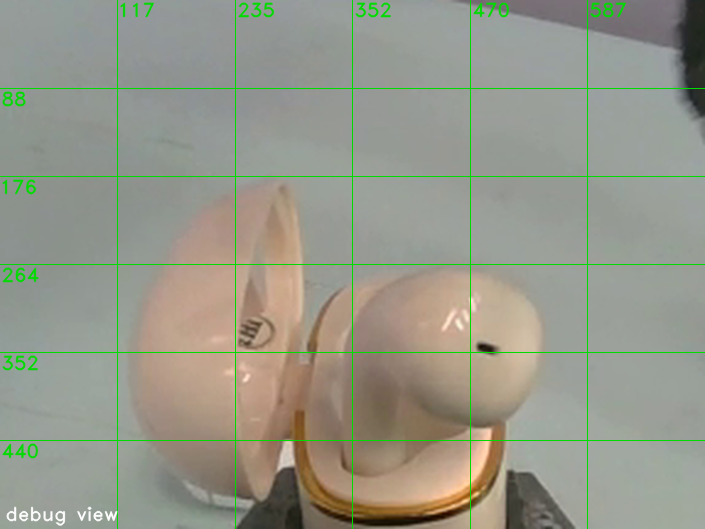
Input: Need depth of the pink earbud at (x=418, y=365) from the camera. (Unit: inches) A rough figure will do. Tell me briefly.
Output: Approximately 4 inches.
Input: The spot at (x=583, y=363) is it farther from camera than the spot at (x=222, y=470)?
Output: Yes
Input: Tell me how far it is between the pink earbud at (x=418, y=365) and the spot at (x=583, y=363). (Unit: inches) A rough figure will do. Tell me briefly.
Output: Looks like 14 inches.
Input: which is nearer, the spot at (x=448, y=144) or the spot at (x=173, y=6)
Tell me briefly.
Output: Going with the spot at (x=448, y=144).
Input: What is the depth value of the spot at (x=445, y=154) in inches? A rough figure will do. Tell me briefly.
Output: Somewhere near 23 inches.
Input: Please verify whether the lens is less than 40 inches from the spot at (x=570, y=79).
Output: Yes
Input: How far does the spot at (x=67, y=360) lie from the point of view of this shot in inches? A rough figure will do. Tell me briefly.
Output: It's 18 inches away.
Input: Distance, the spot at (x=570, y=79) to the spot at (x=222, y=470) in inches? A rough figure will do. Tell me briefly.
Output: The distance is about 23 inches.
